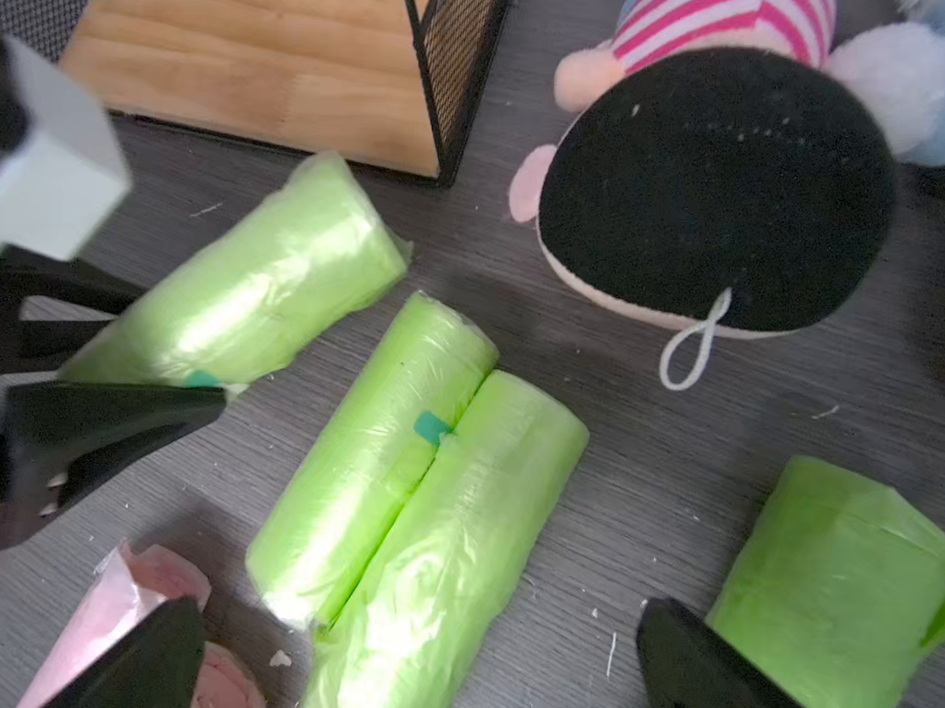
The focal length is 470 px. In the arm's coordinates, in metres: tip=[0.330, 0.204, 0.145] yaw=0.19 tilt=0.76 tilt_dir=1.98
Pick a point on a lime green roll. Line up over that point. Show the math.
Lime green roll: at (310, 259)
Going straight down, the gripper lands at: (477, 567)
Offset right in the picture ≈ -0.052 m
Offset up in the picture ≈ 0.099 m
Picture right, in the arm's axes = (cos(yaw), sin(yaw)) = (cos(0.19), sin(0.19)) = (0.982, 0.189)
Picture up, in the arm's axes = (-sin(yaw), cos(yaw)) = (-0.189, 0.982)
Move = offset right * picture right + offset up * picture up = -0.052 * (0.982, 0.189) + 0.099 * (-0.189, 0.982) = (-0.070, 0.087) m
New position = tip + move = (0.330, 0.204) + (-0.070, 0.087) = (0.260, 0.291) m
Length of the move = sqrt((-0.070)^2 + 0.087^2) = 0.112 m
Lined up before moving (within 0.02 m)? 0.112 >= 0.02, so no
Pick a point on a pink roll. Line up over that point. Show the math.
Pink roll: at (143, 579)
Going straight down, the gripper lands at: (477, 567)
Offset right in the picture ≈ -0.151 m
Offset up in the picture ≈ -0.010 m
Picture right, in the arm's axes = (cos(yaw), sin(yaw)) = (cos(0.19), sin(0.19)) = (0.982, 0.189)
Picture up, in the arm's axes = (-sin(yaw), cos(yaw)) = (-0.189, 0.982)
Move = offset right * picture right + offset up * picture up = -0.151 * (0.982, 0.189) + (-0.010) * (-0.189, 0.982) = (-0.146, -0.038) m
New position = tip + move = (0.330, 0.204) + (-0.146, -0.038) = (0.184, 0.166) m
Length of the move = sqrt((-0.146)^2 + (-0.038)^2) = 0.151 m
Lined up before moving (within 0.02 m)? 0.151 >= 0.02, so no
